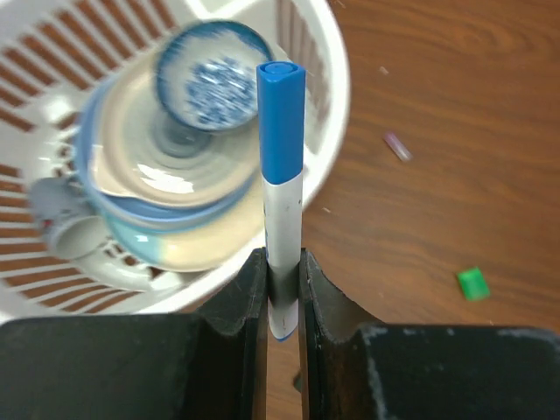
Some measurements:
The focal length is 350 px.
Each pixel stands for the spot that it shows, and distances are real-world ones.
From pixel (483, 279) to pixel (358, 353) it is 42.1 cm.
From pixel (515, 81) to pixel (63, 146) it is 59.4 cm.
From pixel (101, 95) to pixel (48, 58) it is 6.8 cm.
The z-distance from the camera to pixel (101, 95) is 37.6 cm.
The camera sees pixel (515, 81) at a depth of 43.1 cm.
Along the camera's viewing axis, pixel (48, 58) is 37.1 cm out.
